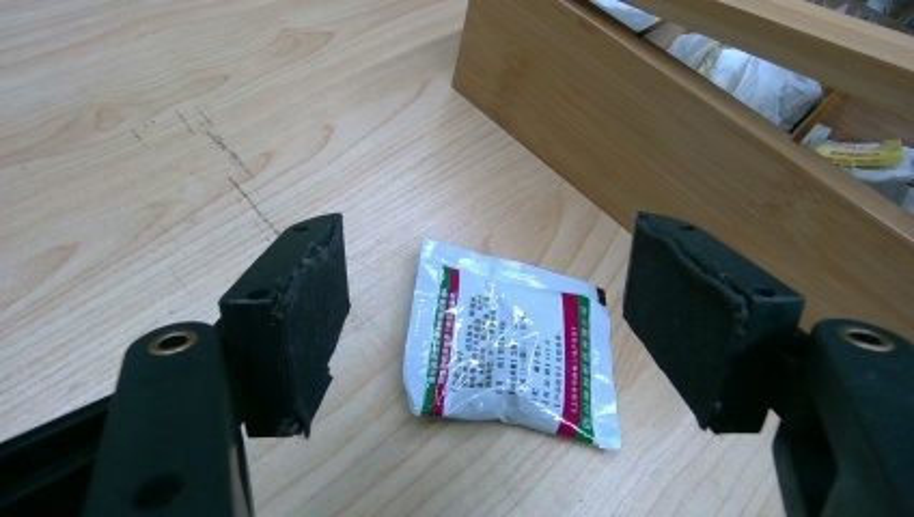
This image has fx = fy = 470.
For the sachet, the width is 8 cm.
